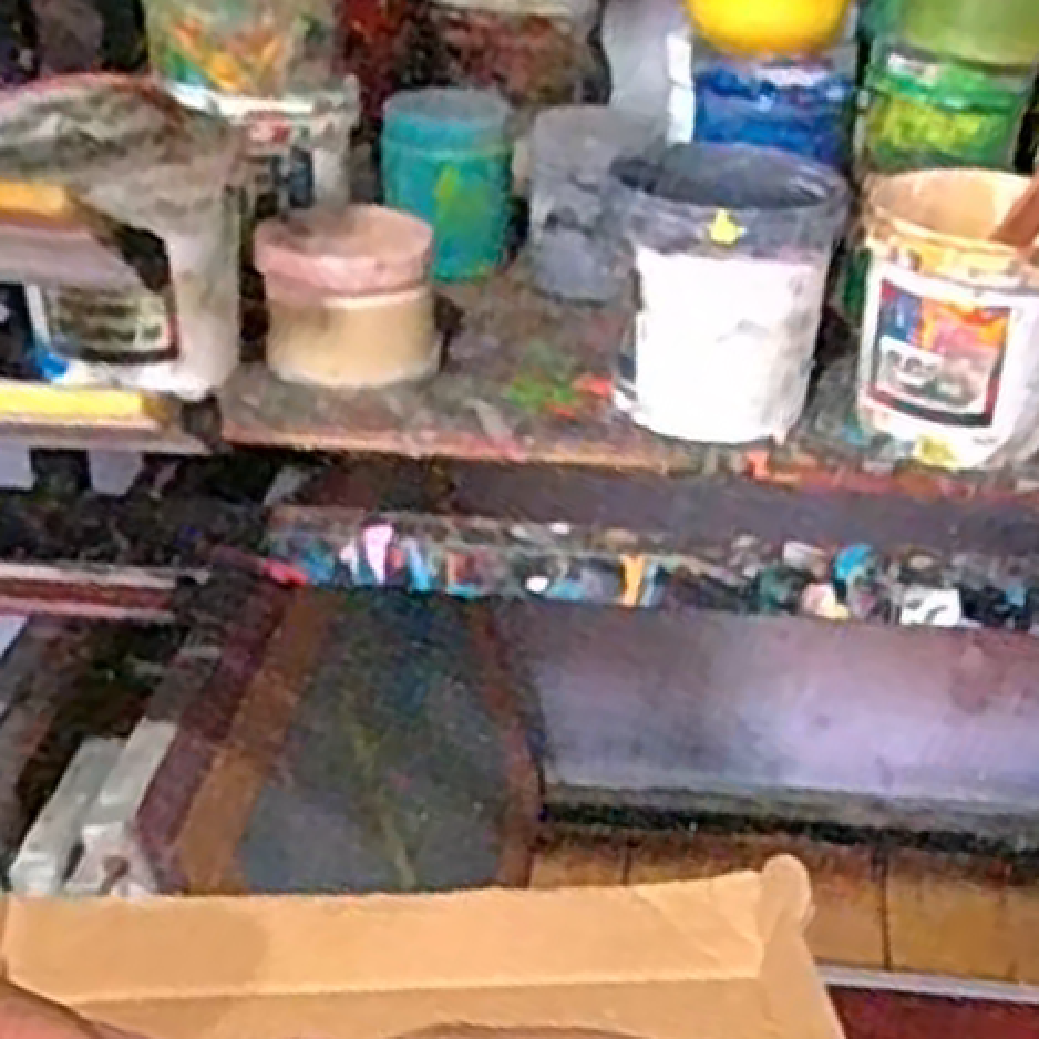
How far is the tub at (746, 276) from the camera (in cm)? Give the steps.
Endpoints: (733, 144), (733, 446)
True size ≈ 16.3 cm
Size in the image = 446 - 144 = 302 px
Focal length ≈ 1680 px
Distance from the camera = focal length * true size / size in the image = 1680 * 16.3 / 302 = 90.7 cm
